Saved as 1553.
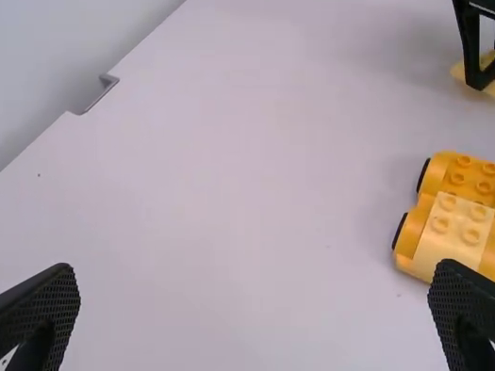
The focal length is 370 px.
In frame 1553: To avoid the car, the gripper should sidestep left.
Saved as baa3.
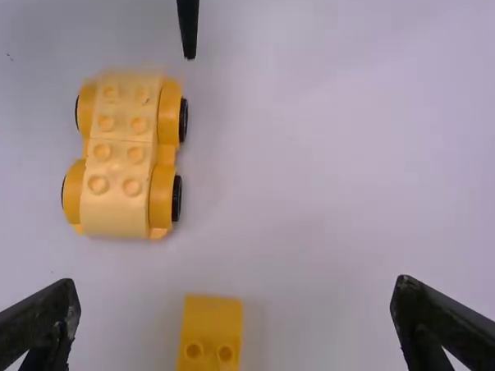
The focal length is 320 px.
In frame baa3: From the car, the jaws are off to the right as seen in the photo.
